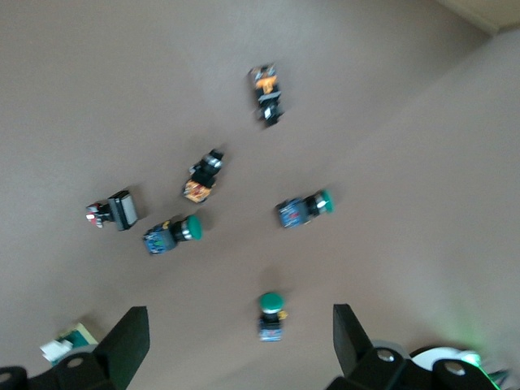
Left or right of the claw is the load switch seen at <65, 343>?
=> left
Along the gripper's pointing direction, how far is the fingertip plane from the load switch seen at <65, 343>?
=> 0.281 m
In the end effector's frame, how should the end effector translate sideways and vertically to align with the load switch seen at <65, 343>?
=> 0.279 m to the left; 0.192 m down
